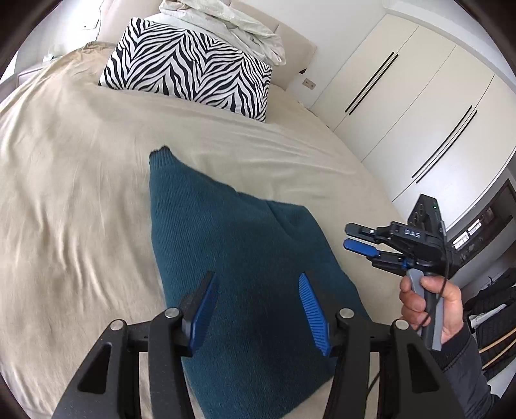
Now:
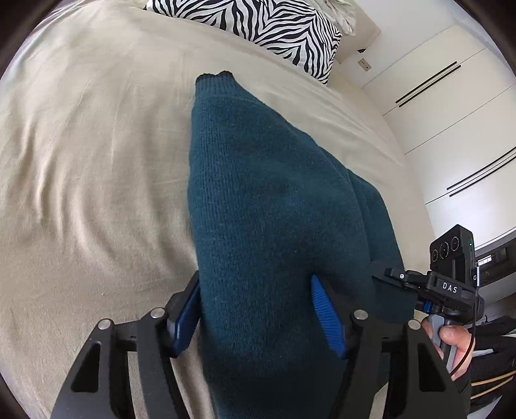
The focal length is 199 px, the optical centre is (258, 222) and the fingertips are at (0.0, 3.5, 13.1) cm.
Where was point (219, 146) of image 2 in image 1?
[167, 210]
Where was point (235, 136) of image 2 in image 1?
[176, 201]
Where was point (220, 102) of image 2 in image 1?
[164, 176]
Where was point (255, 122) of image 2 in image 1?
[187, 188]
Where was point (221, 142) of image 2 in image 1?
[168, 207]
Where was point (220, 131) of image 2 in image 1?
[166, 198]
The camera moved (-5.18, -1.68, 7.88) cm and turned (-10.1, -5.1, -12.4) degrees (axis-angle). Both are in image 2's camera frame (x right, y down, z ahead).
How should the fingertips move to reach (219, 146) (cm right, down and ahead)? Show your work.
Same point in image 1: (167, 210)
Lens distortion: too large to triangulate
Estimated depth: about 11.2 cm
Right of the camera: about -2.3 cm
Down from the camera: about -4.6 cm
Offset = (right, down, depth) - fingertips = (-2.3, -4.6, 11.2) - (0.0, 3.5, 13.1) = (-2.3, -8.1, -1.9) cm
Between the fingers? no
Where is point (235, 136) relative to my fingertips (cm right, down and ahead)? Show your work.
Same point in image 1: (176, 201)
Lens distortion: too large to triangulate
Estimated depth: about 11.8 cm
Right of the camera: about -1.4 cm
Down from the camera: about -5.5 cm
Offset = (right, down, depth) - fingertips = (-1.4, -5.5, 11.8) - (0.0, 3.5, 13.1) = (-1.4, -9.0, -1.3) cm
Between the fingers? no
